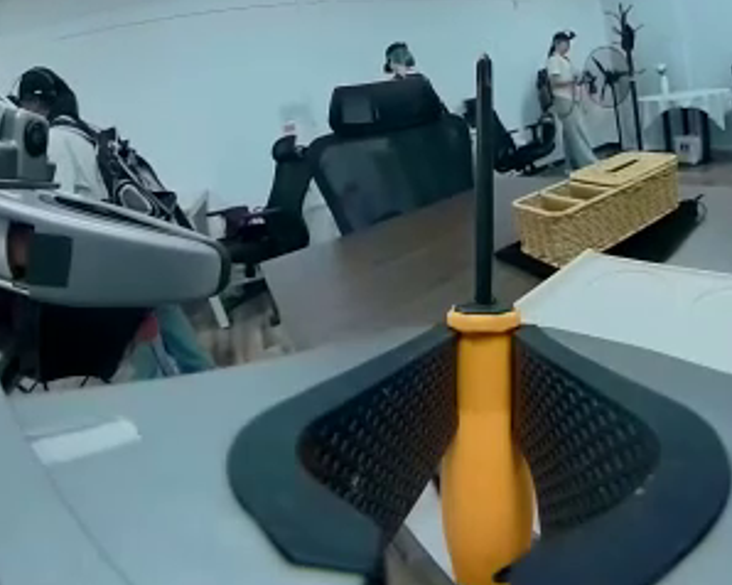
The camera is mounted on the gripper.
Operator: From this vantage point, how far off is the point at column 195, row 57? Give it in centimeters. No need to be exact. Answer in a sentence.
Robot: Along the camera's viewing axis, the point at column 195, row 57 is 259 centimeters out.
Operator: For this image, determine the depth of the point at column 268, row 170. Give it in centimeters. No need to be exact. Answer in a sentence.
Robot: Relative to the camera, the point at column 268, row 170 sits at a depth of 301 centimeters.
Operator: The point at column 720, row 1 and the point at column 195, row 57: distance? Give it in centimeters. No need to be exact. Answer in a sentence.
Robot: From the point at column 720, row 1 to the point at column 195, row 57 it is 500 centimeters.
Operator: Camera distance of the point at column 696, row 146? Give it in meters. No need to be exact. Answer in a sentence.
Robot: The point at column 696, row 146 is at a depth of 2.46 meters.
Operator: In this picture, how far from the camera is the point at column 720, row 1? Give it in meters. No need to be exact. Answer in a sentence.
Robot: Measured from the camera, the point at column 720, row 1 is 1.68 meters away.
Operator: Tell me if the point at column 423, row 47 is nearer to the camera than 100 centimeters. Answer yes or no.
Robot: No.
